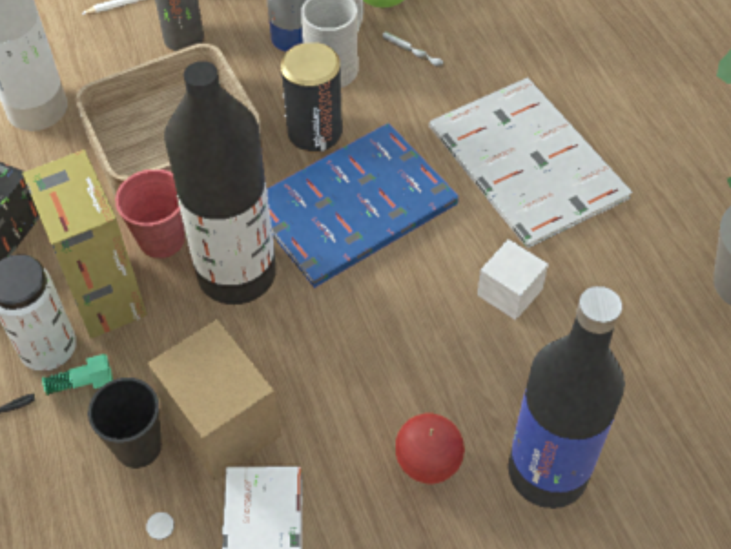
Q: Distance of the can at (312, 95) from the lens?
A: Roughly 120.3 centimetres from the viewpoint.
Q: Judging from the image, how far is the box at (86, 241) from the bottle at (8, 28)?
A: About 30.9 centimetres.
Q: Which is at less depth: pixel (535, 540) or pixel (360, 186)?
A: Pixel (535, 540) is nearer the lens.
